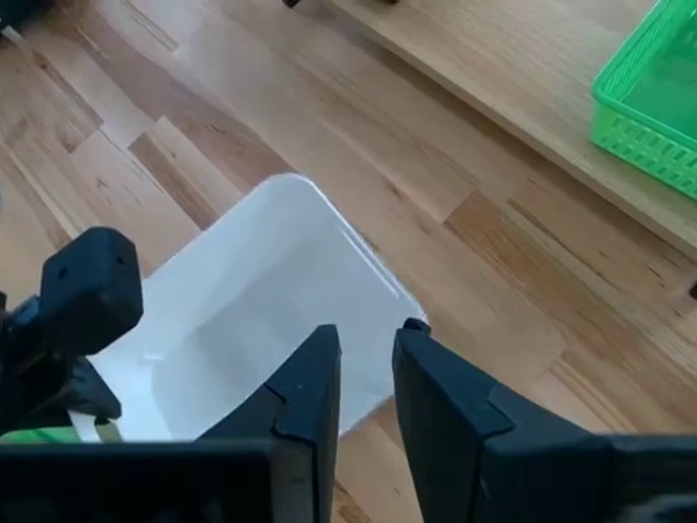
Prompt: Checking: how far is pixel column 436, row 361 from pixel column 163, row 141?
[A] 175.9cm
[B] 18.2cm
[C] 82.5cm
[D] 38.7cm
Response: D

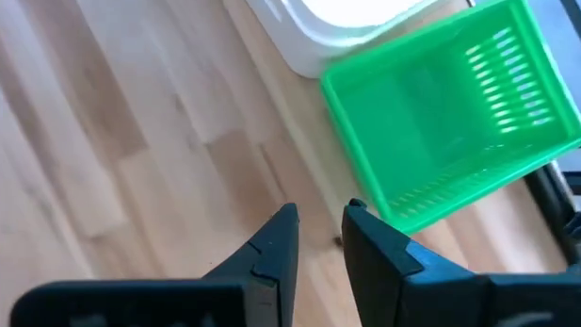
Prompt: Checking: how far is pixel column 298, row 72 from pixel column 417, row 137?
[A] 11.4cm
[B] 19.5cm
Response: A

